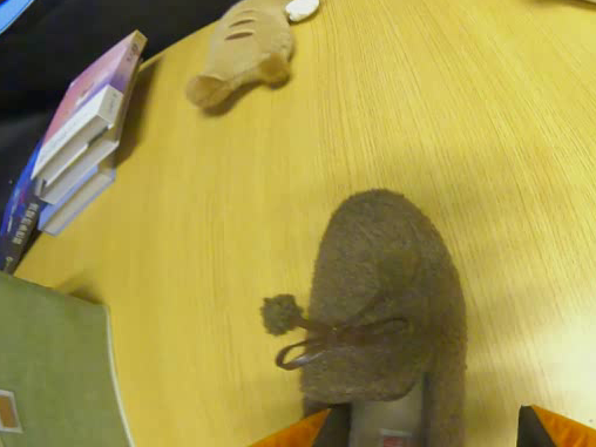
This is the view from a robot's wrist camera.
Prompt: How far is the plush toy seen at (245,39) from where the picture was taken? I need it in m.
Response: 0.380

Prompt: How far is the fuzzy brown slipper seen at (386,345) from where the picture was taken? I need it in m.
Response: 0.158

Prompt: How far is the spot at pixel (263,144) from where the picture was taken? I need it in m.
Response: 0.357

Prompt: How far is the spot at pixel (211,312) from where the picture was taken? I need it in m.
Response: 0.311

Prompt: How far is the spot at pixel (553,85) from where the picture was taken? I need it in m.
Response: 0.238

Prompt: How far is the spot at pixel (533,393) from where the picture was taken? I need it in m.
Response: 0.167

